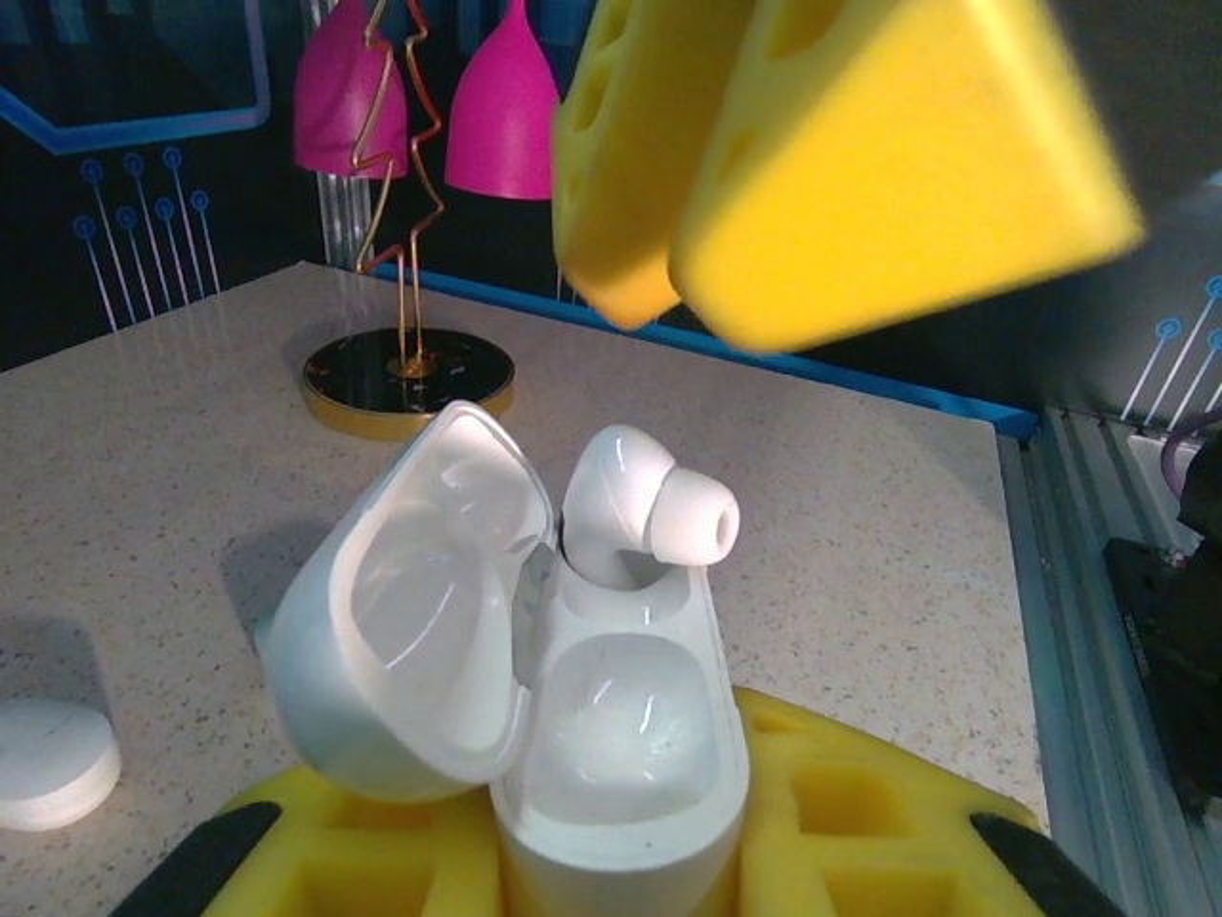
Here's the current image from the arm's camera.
Depth comparison of the charging case and the earbud: the farther is the earbud.
The estimated distance from the earbud seen at x=631, y=501 to the charging case seen at x=443, y=660 is 3 cm.
A grasp on the earbud requires a jaw opening of about 2 cm.
